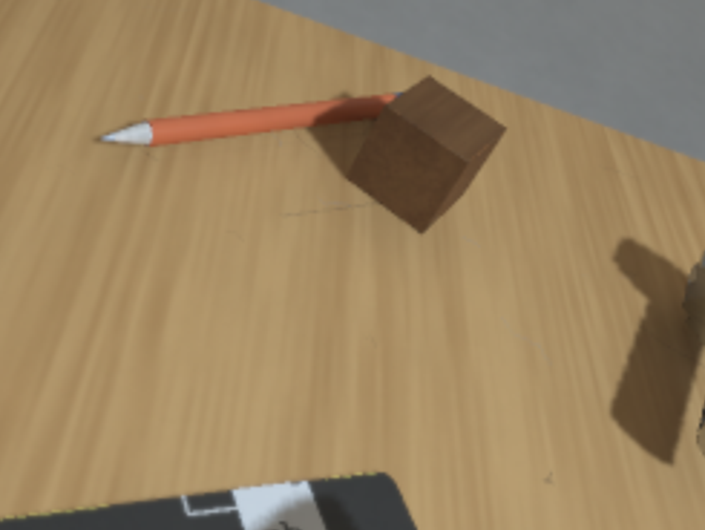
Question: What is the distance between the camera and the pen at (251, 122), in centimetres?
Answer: Around 25.9 cm.

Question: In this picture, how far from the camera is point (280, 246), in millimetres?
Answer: Point (280, 246) sits about 236 mm away.

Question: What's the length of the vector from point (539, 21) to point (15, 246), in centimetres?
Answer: About 280.3 cm apart.

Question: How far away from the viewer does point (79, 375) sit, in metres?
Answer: Depth: 0.182 m.

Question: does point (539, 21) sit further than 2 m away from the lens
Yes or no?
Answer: Yes

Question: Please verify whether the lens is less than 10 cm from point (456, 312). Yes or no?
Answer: No

